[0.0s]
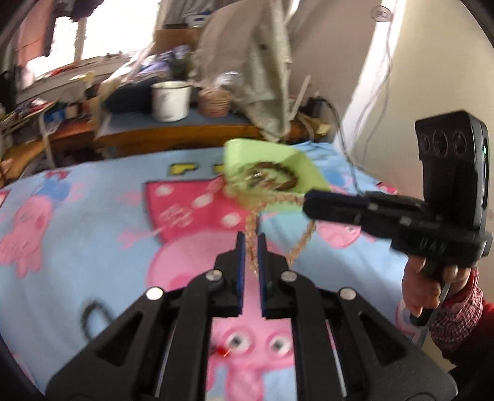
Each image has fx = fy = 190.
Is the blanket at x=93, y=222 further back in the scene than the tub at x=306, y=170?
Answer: No.
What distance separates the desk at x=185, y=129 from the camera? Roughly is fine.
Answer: 41 centimeters.
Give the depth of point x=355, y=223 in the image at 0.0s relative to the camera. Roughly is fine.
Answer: 11 centimeters.
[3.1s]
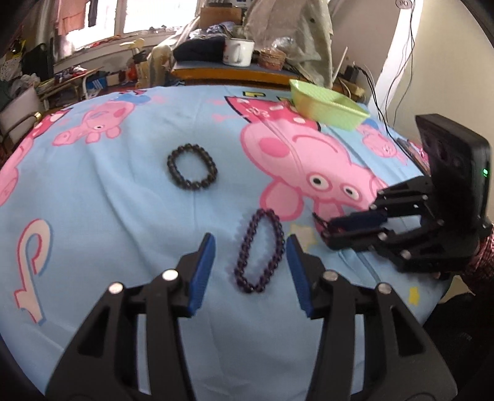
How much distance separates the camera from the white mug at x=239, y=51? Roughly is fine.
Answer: 42 centimeters.
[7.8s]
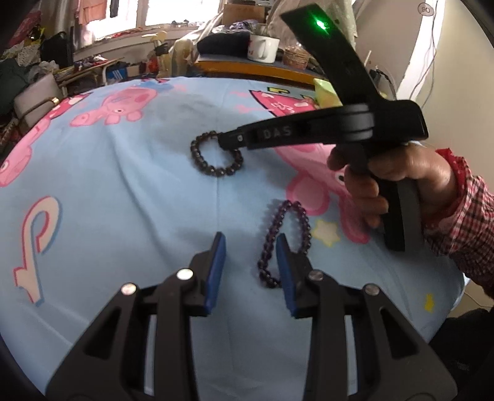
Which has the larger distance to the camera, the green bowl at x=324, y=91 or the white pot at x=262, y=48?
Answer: The white pot.
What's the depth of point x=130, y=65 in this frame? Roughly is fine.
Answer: 124 centimeters.
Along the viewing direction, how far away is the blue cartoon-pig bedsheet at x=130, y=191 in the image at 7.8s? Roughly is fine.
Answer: 14 centimeters.
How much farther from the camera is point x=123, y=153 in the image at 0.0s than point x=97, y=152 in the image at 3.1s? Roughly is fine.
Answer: 18 centimeters.
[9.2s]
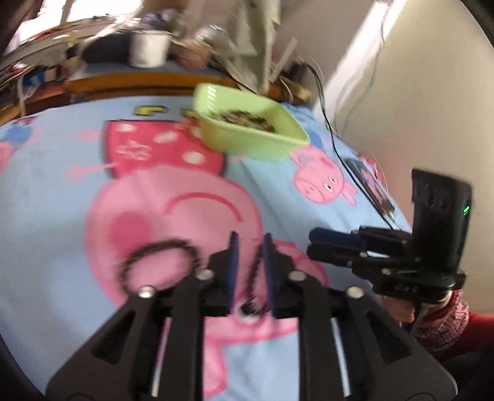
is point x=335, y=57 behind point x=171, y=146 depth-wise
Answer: Yes.
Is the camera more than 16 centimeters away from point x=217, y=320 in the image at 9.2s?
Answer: No.
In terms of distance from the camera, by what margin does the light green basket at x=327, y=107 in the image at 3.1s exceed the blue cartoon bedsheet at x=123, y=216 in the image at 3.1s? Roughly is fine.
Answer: 18 centimeters.
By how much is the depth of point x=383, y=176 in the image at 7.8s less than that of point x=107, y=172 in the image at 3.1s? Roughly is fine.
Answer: 7 centimeters.
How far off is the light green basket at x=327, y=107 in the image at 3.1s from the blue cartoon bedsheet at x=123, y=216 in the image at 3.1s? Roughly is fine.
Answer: 37 centimeters.
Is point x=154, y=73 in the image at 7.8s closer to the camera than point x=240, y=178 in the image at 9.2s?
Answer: No.
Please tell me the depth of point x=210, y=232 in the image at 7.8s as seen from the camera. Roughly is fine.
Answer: 13 centimeters.
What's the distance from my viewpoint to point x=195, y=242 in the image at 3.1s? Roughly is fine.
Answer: 14 centimeters.
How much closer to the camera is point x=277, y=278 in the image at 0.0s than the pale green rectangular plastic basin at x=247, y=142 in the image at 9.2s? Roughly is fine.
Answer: 16 centimeters.
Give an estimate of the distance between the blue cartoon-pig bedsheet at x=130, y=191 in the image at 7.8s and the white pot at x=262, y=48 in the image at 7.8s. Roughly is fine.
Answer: 51 centimeters.
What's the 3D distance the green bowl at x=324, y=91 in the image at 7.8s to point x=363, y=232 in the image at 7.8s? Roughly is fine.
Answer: 28 centimeters.
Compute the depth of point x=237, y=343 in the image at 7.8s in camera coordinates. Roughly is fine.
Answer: 9 centimeters.
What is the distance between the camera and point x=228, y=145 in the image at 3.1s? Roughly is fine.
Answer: 23 centimeters.
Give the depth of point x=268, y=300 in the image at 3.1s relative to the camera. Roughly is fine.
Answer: 12 centimeters.
